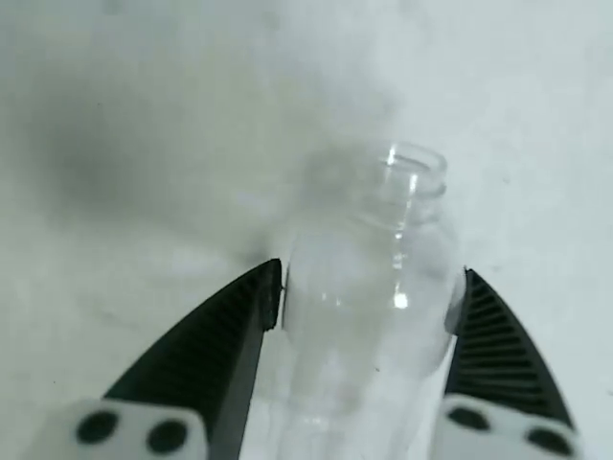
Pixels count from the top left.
the spot at pixel [589, 333]-the spot at pixel [55, 395] closer to camera = the spot at pixel [589, 333]
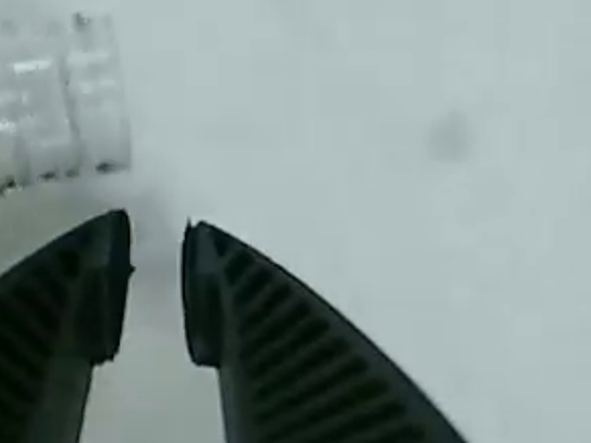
the spot at pixel [61, 283]-the spot at pixel [167, 403] closer to camera = the spot at pixel [61, 283]
